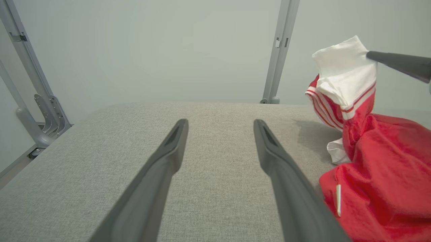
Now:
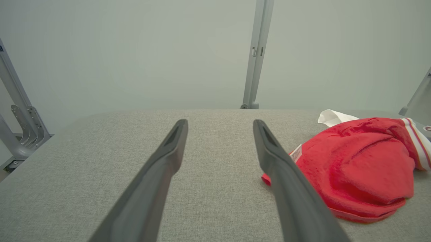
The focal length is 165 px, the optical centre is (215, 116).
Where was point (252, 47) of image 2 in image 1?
[276, 38]
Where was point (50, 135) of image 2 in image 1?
[71, 124]
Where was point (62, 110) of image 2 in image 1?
[81, 101]
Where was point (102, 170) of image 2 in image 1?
[122, 163]
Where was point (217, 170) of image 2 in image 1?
[246, 170]
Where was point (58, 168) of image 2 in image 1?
[77, 159]
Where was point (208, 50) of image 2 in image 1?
[229, 40]
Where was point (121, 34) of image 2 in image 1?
[140, 24]
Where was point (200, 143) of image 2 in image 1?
[225, 139]
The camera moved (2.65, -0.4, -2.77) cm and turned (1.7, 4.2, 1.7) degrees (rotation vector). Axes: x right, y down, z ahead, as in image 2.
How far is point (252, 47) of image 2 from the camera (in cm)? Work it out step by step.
In image 1: (276, 38)
Lens distortion: small
Corrected for the turn = (276, 38) rotated by (-1.7, -4.2, -1.7) degrees = (260, 44)
Shift in x = 260 - 252 = 8 px, too small to triangulate
Estimated depth ≈ 68.3 cm
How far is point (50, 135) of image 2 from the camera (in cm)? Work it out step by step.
In image 1: (71, 124)
Lens distortion: too large to triangulate
Estimated depth ≈ 77.3 cm
